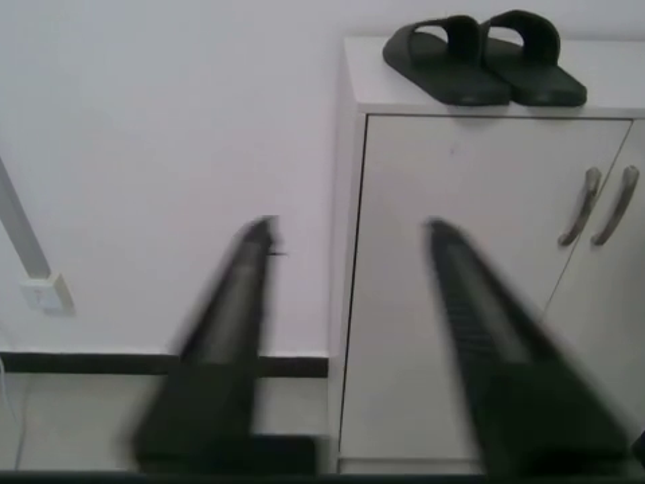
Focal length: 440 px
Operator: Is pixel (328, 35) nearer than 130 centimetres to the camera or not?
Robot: yep
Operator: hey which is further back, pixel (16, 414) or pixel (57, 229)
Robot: The farther one is pixel (16, 414).
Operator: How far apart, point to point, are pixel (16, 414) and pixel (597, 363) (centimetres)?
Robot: 93.8 centimetres or so.
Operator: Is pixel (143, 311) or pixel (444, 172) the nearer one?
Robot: Pixel (444, 172) is closer.
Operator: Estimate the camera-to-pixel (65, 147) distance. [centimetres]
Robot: Roughly 58.1 centimetres from the viewpoint.
